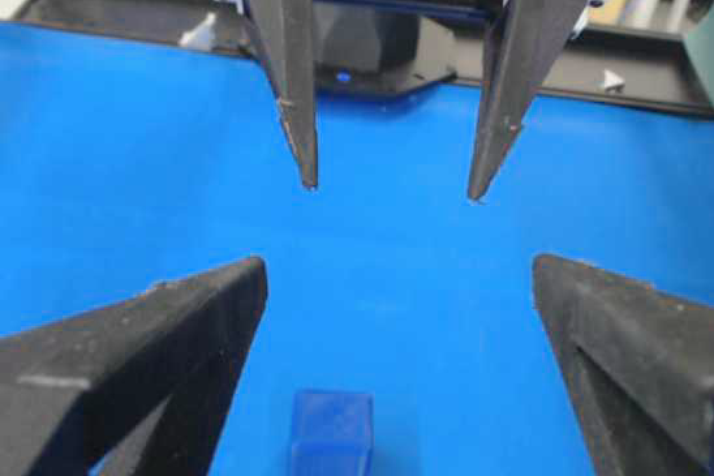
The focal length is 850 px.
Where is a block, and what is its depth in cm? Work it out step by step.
Pixel: (331, 436)
Edges: (291, 441), (371, 447)
Size in pixels = √((371 - 291)² + (447 - 441)²) = 80 px
Real size ≈ 3.9 cm
Distance from the camera = focal length · real size / size in pixels = 850 · 3.9 / 80 = 41.4 cm
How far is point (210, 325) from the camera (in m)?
0.126
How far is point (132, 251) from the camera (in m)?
0.544
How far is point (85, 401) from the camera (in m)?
0.088
